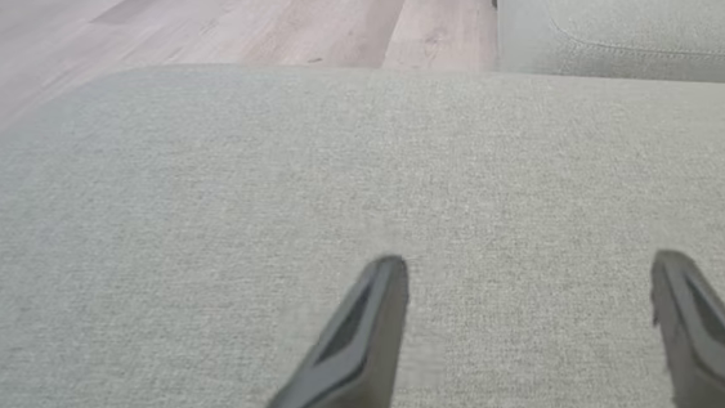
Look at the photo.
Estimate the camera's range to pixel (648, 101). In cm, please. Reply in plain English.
Along the camera's viewing axis, pixel (648, 101) is 40.9 cm out.
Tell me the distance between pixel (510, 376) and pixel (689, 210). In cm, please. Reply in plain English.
Between pixel (510, 376) and pixel (689, 210), the distance is 14.0 cm.
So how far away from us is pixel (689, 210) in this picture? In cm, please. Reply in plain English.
Pixel (689, 210) is at a depth of 28.8 cm.
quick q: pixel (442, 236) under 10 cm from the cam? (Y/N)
N
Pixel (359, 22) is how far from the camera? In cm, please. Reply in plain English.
The distance from the camera to pixel (359, 22) is 175.7 cm.
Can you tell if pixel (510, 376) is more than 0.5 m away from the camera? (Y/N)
N
